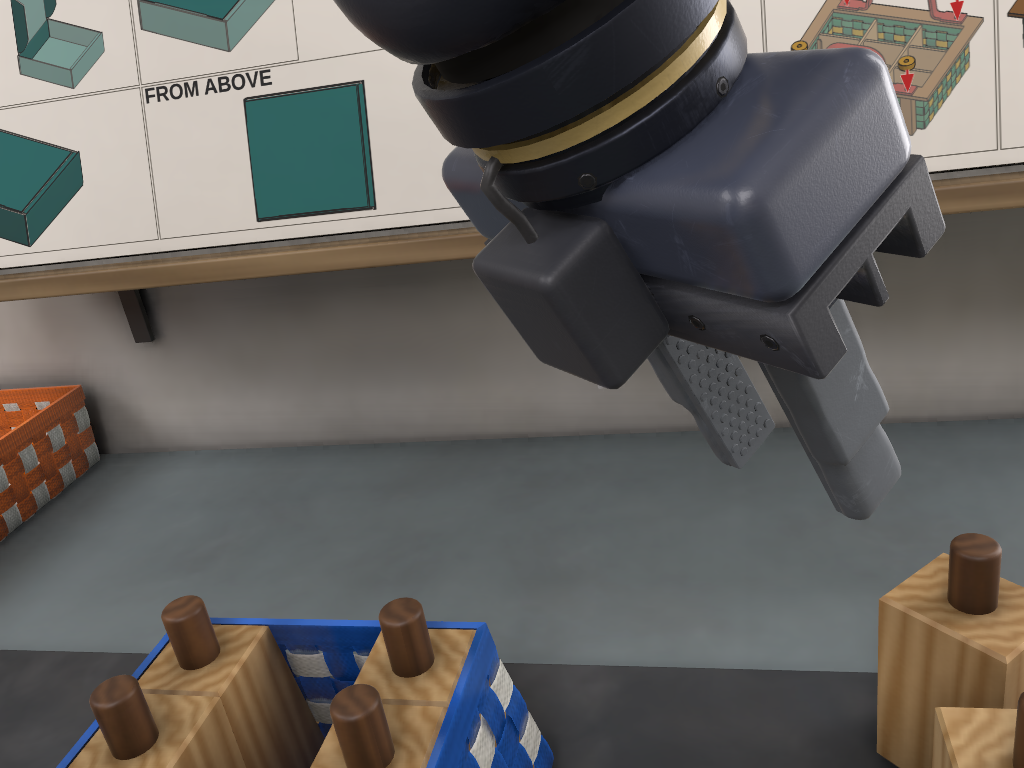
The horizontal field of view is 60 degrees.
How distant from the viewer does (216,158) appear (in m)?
0.508

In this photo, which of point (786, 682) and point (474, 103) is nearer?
point (474, 103)

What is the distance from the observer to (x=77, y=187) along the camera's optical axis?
0.533 meters

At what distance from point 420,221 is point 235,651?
242 millimetres

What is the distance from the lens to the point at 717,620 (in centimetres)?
46.5

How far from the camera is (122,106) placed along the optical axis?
1.702ft

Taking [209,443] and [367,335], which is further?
[209,443]

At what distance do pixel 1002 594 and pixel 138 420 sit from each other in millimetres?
669

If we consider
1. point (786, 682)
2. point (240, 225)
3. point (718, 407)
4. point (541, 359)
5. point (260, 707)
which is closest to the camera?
point (541, 359)

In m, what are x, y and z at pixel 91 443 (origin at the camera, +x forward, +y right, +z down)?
(0.755, -0.355, 0.050)

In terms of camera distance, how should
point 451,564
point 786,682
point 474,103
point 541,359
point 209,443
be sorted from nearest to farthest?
point 474,103 → point 541,359 → point 786,682 → point 451,564 → point 209,443

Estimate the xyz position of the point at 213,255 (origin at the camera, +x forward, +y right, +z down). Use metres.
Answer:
(0.516, -0.172, -0.074)

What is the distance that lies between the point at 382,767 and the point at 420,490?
0.358 metres

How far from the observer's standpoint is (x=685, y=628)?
1.518 feet

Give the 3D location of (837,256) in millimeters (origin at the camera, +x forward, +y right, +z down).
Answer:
(174, 63, -25)

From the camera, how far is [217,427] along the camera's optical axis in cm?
75.3

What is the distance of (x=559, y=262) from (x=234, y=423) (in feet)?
2.010

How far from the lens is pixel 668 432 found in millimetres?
658

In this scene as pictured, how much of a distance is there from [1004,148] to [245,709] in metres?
0.408

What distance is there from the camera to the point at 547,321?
199 millimetres

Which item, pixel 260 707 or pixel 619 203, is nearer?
pixel 619 203

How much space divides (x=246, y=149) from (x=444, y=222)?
123mm

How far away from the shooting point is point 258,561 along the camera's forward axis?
584 mm
